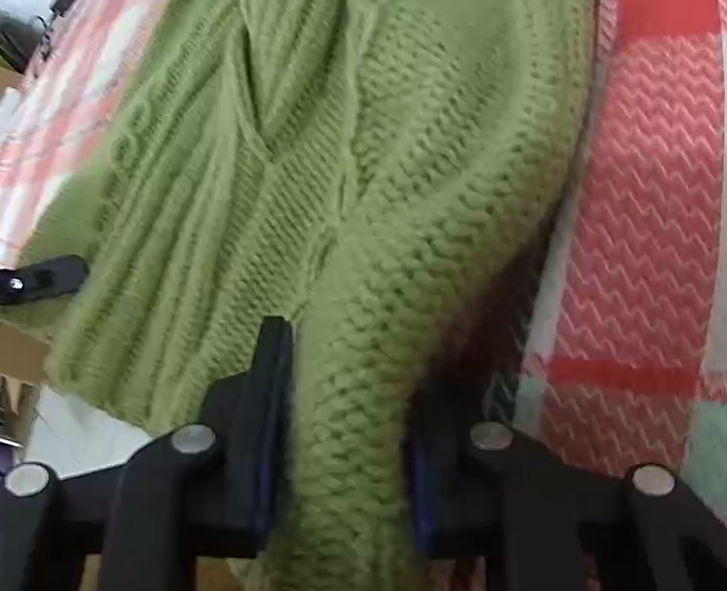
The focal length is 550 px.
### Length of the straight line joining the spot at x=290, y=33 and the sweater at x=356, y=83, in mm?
I get 56mm.

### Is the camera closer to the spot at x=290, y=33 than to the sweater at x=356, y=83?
No.

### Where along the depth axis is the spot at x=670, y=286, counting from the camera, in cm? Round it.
The camera is 9cm from the spot at x=670, y=286.

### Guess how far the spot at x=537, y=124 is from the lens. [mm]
Estimated at 102mm.

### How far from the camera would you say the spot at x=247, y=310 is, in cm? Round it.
Depth: 17cm.

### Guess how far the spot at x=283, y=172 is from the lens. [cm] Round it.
It's about 18cm away.

